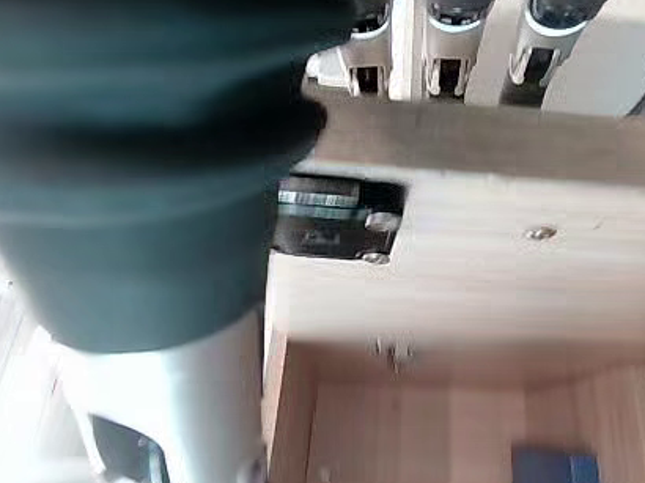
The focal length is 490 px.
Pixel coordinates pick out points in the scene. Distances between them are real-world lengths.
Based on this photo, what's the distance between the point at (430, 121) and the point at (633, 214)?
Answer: approx 53 millimetres
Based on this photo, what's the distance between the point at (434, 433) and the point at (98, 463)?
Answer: approx 532 millimetres
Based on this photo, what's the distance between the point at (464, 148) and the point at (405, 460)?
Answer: approx 511 millimetres
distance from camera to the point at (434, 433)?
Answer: 547 millimetres or so.
